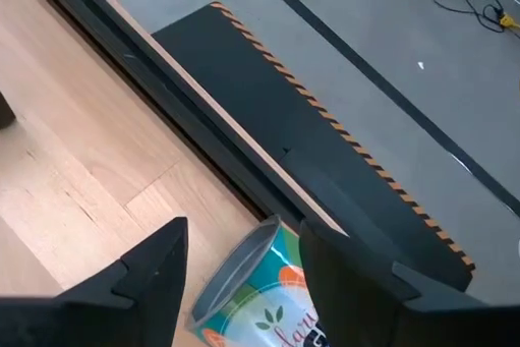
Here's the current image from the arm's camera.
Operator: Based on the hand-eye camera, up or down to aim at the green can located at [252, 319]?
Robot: It has to go down to point at the green can located at [252, 319].
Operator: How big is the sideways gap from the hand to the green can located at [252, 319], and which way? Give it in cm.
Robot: Estimate: 0.3cm right.
